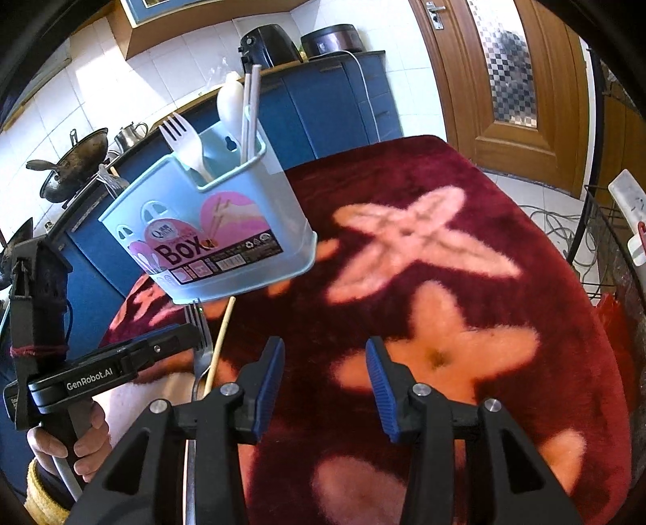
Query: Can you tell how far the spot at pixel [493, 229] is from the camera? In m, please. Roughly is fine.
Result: approximately 0.16 m
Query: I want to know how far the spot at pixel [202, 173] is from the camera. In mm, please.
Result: approximately 170 mm
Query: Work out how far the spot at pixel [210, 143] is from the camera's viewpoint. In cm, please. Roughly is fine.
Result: approximately 18 cm
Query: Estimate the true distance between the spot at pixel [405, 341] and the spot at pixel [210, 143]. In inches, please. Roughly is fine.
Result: approximately 9 in
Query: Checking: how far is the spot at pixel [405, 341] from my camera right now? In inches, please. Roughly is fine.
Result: approximately 5 in
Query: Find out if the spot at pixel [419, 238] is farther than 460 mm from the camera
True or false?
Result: false
